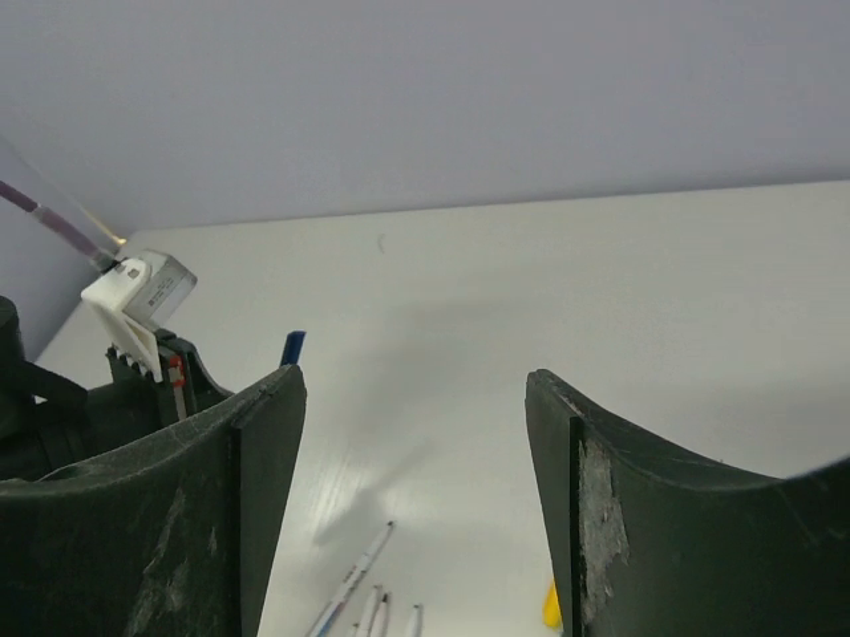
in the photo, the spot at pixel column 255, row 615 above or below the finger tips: below
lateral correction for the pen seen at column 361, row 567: left
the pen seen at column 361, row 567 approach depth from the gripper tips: 2.7 cm
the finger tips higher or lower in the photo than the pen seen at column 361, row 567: higher
